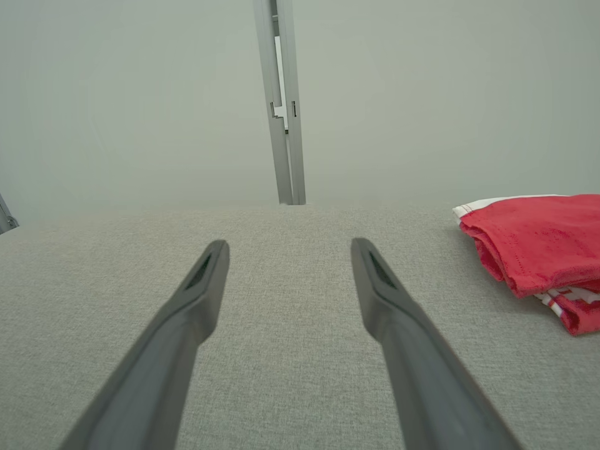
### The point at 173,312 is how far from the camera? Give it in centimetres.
7.6

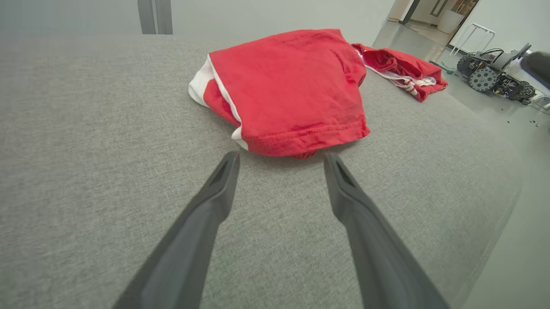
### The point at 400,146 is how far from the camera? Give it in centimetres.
24.9

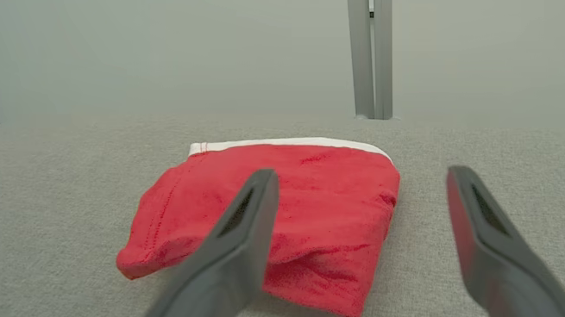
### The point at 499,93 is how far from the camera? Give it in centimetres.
70.6

